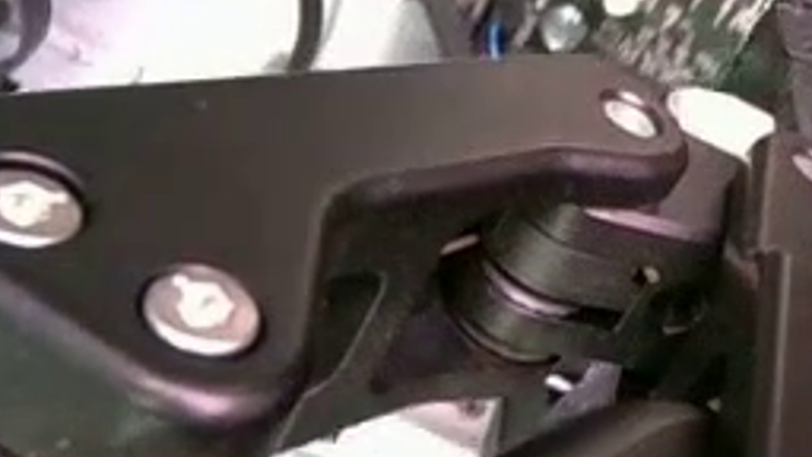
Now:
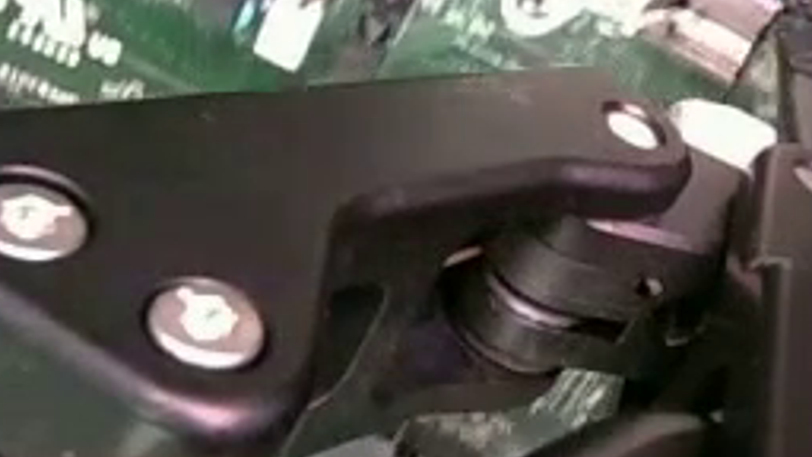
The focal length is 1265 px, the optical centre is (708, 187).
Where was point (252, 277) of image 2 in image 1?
on the gripper
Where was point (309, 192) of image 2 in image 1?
on the gripper
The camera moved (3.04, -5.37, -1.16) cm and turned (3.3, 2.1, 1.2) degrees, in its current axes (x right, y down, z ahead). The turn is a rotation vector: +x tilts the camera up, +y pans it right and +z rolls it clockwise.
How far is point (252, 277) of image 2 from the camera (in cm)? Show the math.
In image 1: it moves with the camera, so can't triangulate
Depth ≈ 7.5 cm
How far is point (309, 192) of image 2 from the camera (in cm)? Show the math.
In image 1: it moves with the camera, so can't triangulate
Depth ≈ 8.5 cm
